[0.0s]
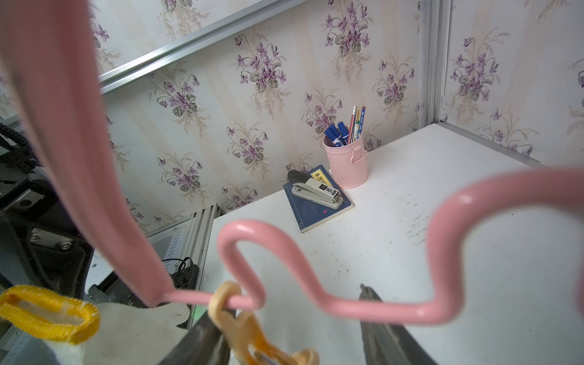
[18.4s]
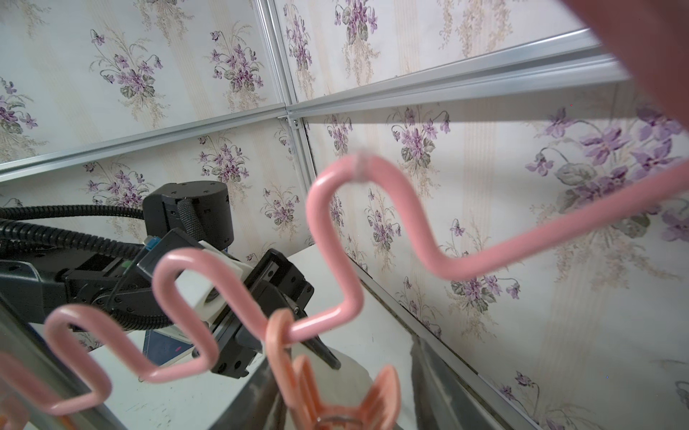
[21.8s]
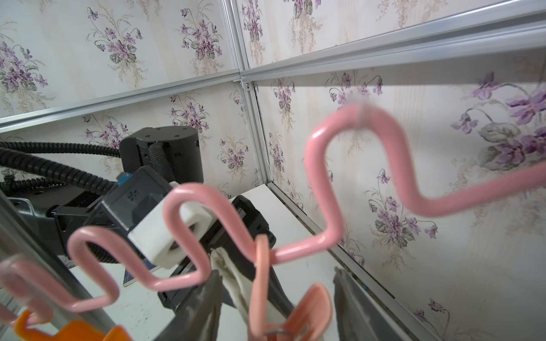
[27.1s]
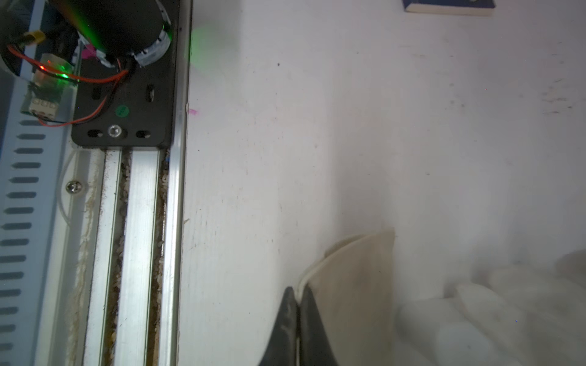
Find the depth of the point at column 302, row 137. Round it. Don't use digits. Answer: twenty centimetres
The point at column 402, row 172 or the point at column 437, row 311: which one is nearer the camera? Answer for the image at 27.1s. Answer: the point at column 437, row 311
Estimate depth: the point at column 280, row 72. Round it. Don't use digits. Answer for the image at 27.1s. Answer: twenty-one centimetres
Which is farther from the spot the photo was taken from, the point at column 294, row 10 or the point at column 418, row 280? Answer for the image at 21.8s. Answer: the point at column 294, row 10
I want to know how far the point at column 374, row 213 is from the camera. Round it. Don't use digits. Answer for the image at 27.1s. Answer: twenty centimetres
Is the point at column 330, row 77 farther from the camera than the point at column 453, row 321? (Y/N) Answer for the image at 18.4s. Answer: Y
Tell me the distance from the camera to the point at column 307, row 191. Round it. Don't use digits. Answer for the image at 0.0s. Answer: fifty-three centimetres
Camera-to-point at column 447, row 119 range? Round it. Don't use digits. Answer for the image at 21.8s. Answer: twenty-three centimetres
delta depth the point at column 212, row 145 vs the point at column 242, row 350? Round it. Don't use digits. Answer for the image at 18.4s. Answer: forty-four centimetres
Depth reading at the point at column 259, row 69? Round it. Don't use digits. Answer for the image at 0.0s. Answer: fifty-one centimetres
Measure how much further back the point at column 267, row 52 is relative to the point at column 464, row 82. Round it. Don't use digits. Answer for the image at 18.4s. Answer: forty-one centimetres
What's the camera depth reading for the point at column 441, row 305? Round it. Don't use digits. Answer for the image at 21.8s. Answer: thirty centimetres
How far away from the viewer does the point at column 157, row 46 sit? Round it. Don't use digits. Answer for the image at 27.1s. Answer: eighteen centimetres
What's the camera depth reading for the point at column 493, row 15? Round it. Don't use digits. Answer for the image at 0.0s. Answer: forty-one centimetres
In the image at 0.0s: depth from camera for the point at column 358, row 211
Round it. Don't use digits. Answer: forty-five centimetres
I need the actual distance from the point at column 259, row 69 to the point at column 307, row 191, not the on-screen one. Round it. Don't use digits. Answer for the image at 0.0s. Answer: thirty-one centimetres
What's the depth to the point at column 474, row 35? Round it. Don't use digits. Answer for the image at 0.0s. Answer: forty-six centimetres
